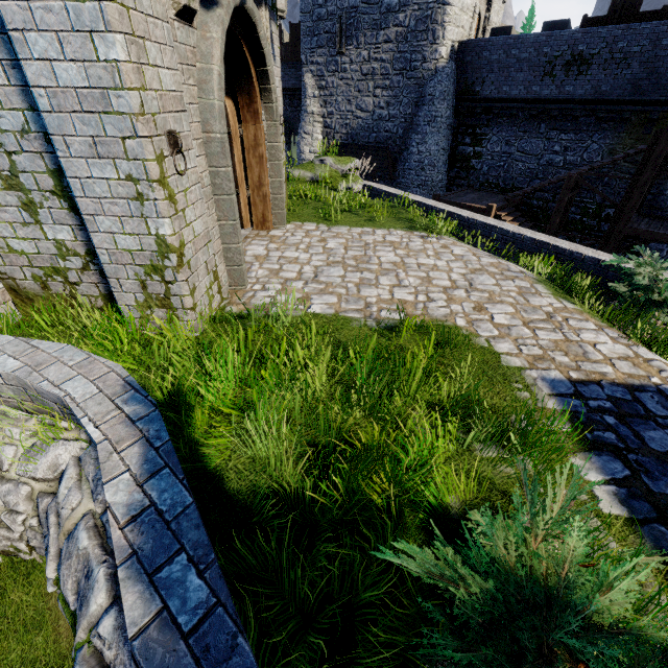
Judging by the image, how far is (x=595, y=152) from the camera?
16609mm

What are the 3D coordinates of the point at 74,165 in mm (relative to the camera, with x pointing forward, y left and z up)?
(3332, 2588, 1682)

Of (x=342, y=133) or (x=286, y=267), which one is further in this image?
(x=342, y=133)

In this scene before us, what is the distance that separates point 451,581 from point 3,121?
5302 mm

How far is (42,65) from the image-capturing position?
2883 mm

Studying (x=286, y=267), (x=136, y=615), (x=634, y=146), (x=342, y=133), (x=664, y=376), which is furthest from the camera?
(x=342, y=133)

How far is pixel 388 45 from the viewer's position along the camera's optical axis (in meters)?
18.9

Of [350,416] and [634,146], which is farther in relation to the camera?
[634,146]

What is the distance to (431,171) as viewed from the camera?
20.2 m

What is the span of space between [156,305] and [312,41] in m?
24.8

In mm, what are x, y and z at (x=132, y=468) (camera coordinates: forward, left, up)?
(2186, 1322, -878)

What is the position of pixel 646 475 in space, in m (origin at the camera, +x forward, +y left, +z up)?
(2.91, -2.73, -1.23)

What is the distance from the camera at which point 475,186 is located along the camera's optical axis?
69.4 ft

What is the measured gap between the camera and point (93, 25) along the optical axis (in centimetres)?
271

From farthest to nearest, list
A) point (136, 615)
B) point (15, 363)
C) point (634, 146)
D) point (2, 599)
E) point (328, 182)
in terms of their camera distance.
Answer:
point (634, 146)
point (328, 182)
point (2, 599)
point (15, 363)
point (136, 615)

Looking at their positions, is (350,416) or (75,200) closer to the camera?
(350,416)

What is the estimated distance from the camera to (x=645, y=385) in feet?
12.7

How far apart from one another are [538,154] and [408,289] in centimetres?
1827

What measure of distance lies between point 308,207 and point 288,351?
7.23 m

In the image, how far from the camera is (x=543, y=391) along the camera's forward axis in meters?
3.75

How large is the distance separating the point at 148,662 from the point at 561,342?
16.8ft

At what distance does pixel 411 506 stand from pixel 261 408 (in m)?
1.58

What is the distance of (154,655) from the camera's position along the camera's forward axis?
145 cm
